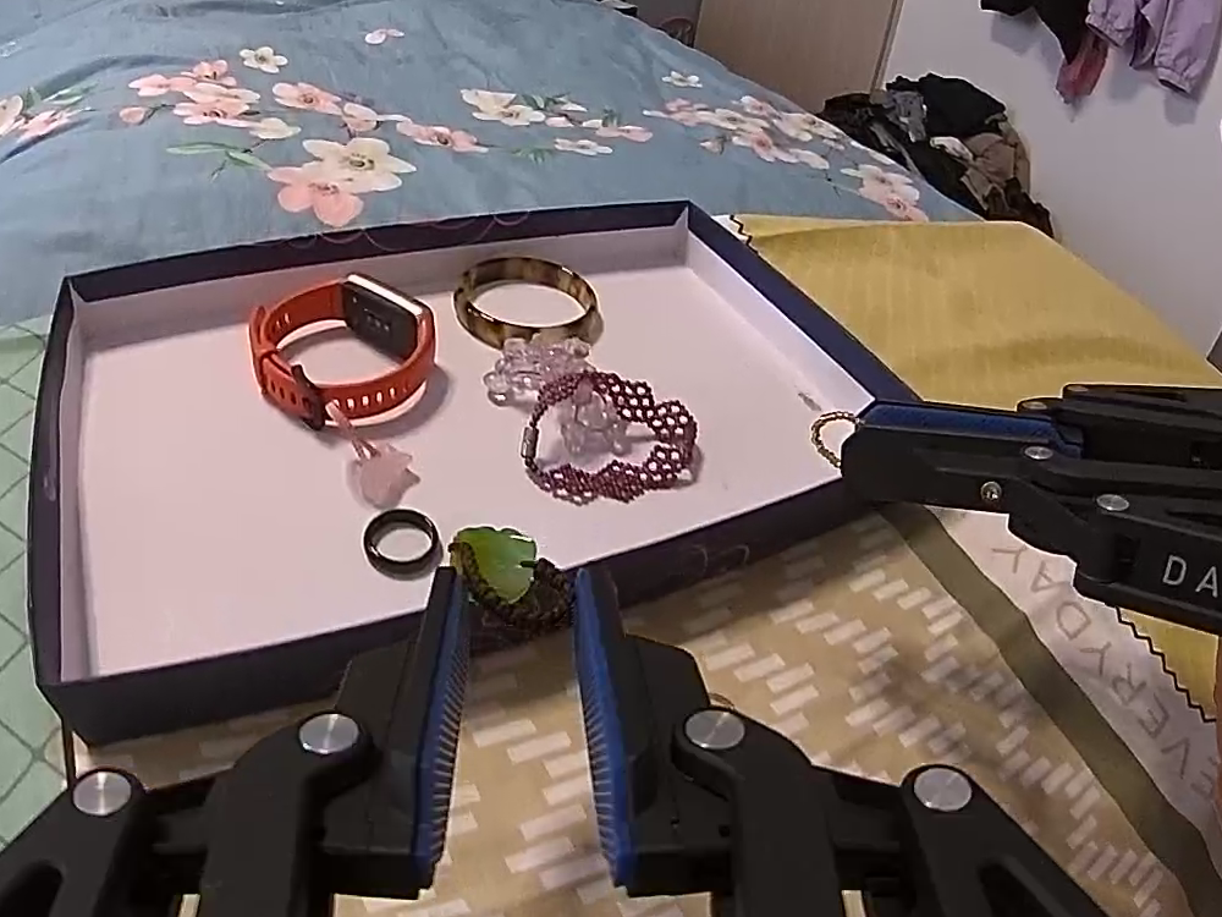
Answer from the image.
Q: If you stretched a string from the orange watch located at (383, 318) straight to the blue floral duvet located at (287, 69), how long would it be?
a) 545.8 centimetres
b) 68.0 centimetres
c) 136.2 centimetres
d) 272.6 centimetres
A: b
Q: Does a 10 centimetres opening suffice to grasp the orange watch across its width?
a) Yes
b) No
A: a
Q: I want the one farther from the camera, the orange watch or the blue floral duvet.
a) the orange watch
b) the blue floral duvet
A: b
